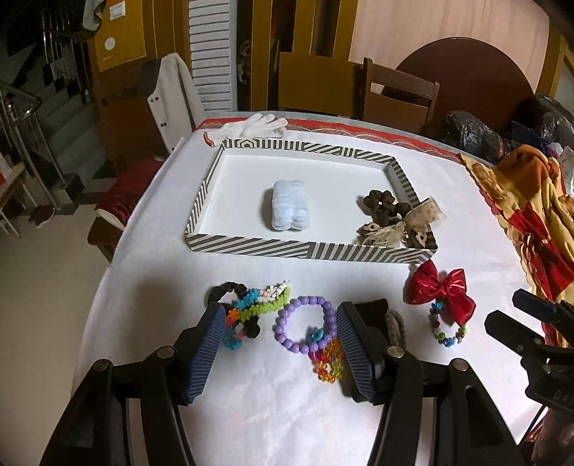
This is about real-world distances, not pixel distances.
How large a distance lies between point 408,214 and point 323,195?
0.14 m

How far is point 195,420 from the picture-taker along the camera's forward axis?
159 millimetres

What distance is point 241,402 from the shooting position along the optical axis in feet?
0.59

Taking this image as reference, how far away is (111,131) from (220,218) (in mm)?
929

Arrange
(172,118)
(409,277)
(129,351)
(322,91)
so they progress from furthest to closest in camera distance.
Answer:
(322,91) > (172,118) > (409,277) > (129,351)

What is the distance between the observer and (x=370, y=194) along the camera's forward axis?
34.6 centimetres

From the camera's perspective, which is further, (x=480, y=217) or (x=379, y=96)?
(x=379, y=96)

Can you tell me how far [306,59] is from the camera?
2.568ft

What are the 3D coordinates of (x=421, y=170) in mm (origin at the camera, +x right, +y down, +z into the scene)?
(317, -152, 473)

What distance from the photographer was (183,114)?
0.81m

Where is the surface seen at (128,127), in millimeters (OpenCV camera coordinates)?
(-696, -482, 786)

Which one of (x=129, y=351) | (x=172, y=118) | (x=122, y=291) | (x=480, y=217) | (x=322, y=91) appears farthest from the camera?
(x=322, y=91)

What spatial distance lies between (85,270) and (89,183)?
3.327ft

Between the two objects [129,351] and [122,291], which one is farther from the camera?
[122,291]

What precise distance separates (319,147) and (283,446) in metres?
0.45

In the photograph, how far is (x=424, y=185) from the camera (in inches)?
17.09

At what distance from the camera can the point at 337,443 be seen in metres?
0.15

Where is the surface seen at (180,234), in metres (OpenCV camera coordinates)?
(-0.147, 0.001, 0.299)

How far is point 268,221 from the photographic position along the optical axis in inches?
12.75

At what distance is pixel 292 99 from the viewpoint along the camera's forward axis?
0.92 m

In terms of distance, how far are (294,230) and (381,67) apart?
34.91 inches

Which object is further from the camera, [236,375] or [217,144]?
[217,144]

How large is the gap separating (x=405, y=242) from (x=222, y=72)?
1.04 m
